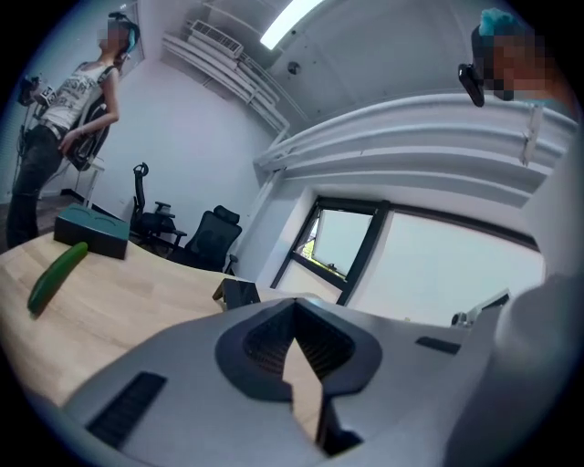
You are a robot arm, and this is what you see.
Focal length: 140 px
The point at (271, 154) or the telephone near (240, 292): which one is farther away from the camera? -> In terms of distance to the camera, between the point at (271, 154) and the telephone near (240, 292) the larger belongs to the point at (271, 154).
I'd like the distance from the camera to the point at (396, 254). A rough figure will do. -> The z-distance from the camera to the point at (396, 254) is 0.98 metres.
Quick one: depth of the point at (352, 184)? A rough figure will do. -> In this image, the depth of the point at (352, 184) is roughly 1.18 metres.
